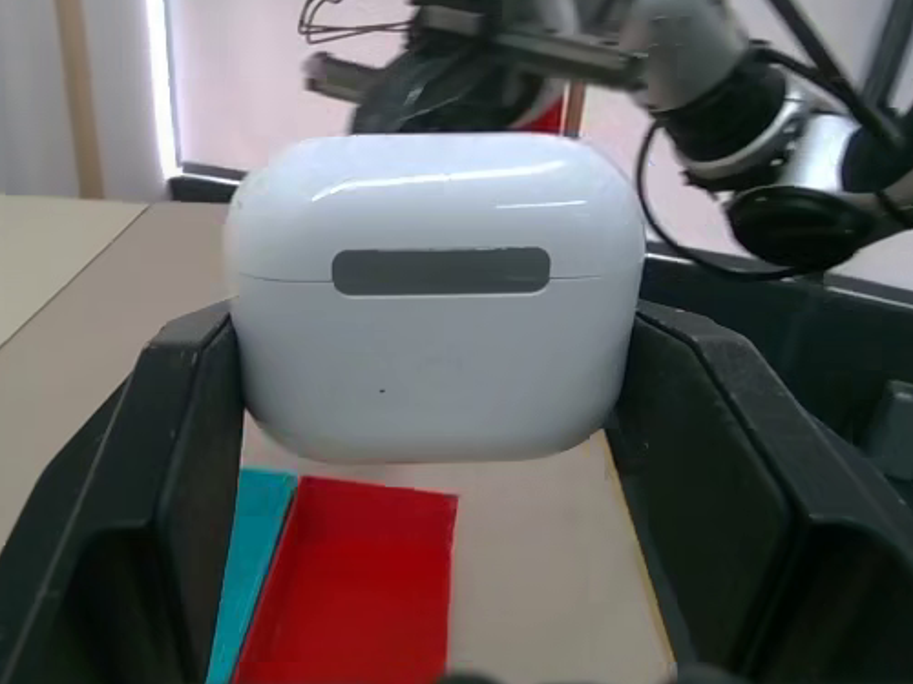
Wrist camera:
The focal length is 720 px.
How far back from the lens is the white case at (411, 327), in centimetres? ~8.5 centimetres.
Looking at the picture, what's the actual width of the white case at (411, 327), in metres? ~0.048 metres.
